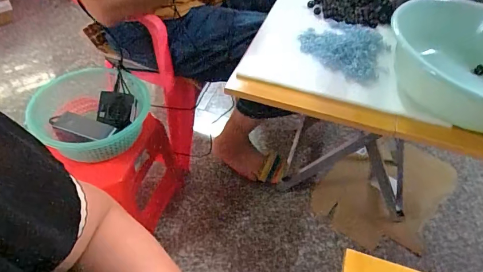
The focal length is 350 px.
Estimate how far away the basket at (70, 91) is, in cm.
78.4
